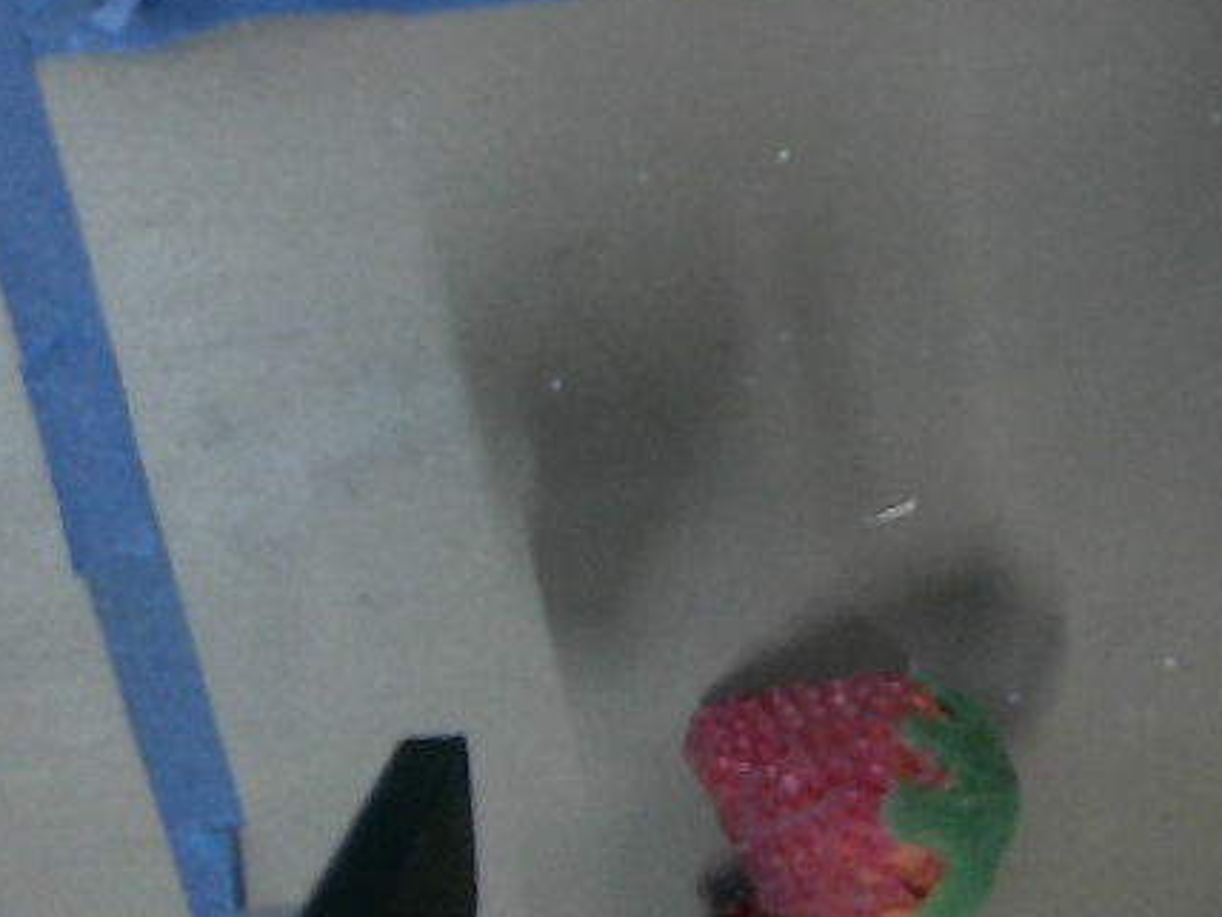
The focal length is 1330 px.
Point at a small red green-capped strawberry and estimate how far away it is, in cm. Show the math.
Location: (860, 789)
Edges: (732, 836), (1015, 798)
Size in the image = sqrt((1015 - 732)^2 + (836 - 798)^2) = 286 px
Real size: about 3.2 cm
Distance = focal length * real size / size in the image = 1330 * 3.2 / 286 = 14.9 cm
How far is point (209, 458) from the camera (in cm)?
15.1
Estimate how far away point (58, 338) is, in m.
0.145
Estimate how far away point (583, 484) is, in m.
0.156
